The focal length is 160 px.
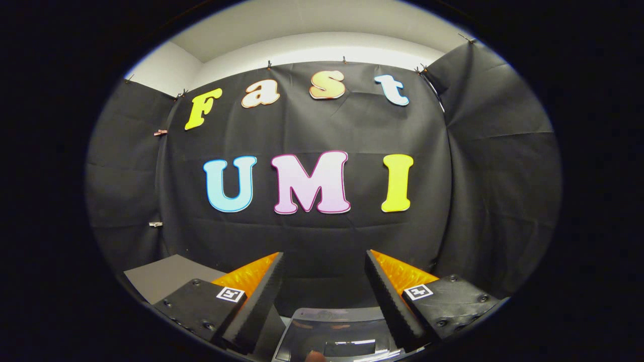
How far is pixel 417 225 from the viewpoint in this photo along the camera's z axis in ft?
2.177

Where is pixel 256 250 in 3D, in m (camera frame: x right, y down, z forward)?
(-0.330, 0.347, 0.701)

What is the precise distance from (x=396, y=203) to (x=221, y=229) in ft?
2.856

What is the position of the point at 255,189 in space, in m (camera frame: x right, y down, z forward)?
(-0.313, 0.010, 0.706)

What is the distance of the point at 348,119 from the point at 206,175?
798 millimetres

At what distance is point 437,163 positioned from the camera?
2.175 feet

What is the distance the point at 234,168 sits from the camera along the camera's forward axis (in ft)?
2.332

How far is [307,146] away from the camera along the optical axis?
0.696m

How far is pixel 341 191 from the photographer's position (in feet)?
2.248

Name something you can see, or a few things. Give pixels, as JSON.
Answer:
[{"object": "washing machine", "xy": [334, 334]}]

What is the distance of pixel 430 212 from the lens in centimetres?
66.1

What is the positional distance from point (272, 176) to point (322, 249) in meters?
0.430

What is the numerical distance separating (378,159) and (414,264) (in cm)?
62.9

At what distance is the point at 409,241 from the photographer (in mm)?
663

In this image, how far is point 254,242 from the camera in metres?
0.703
